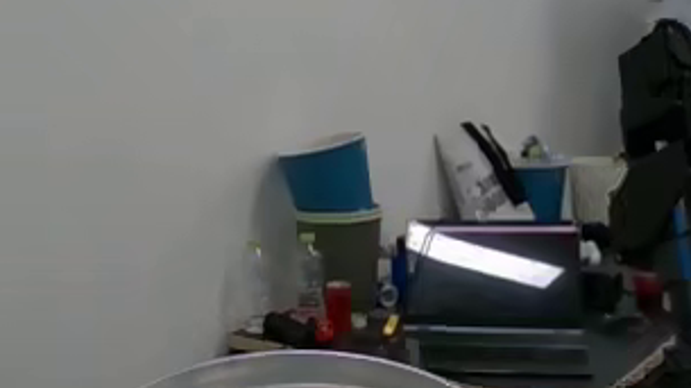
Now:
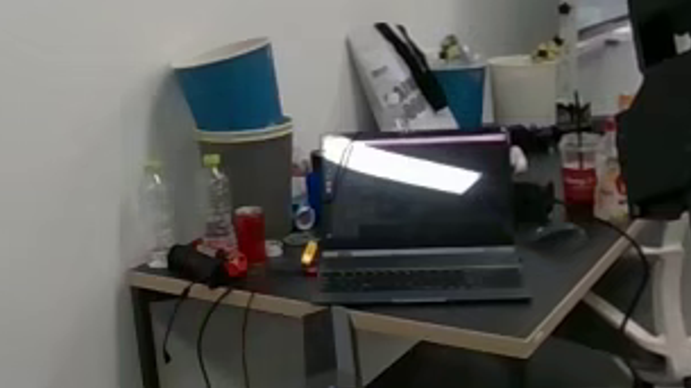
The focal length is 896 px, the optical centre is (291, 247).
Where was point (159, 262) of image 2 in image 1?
[256, 327]
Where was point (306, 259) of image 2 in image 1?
[388, 331]
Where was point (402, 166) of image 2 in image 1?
[477, 254]
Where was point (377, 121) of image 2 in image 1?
[459, 211]
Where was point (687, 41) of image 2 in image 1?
[662, 144]
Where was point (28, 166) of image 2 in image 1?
[149, 235]
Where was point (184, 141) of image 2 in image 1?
[284, 221]
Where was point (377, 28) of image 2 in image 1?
[463, 127]
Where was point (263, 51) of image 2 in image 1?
[358, 144]
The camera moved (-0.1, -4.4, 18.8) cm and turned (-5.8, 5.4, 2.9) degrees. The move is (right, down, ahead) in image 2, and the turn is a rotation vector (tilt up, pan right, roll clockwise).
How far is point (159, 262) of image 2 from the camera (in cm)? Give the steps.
In image 1: (256, 327)
Lens distortion: small
With the camera's turn undone = (256, 327) rotated by (5.8, -5.4, -2.9) degrees = (173, 240)
Disparity in y = 240 − 262 = -22 px
Pixels from centre = 240 − 247 = -7 px
Depth = (focal length × move down − pixels from centre × move ahead) ÷ disparity = (896 × (-4.4) − (-7) × 18.8) ÷ (-22) = (-3942.4 − (-131.6)) ÷ (-22) = -3810.8 ÷ (-22) = 173.2 cm
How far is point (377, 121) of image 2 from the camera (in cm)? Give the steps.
In image 1: (459, 211)
Lens distortion: small
With the camera's turn undone = (459, 211) rotated by (5.8, -5.4, -2.9) degrees = (370, 114)
Disparity in x = 370 − 377 = -7 px, too small to triangulate
Depth ≈ 239.6 cm
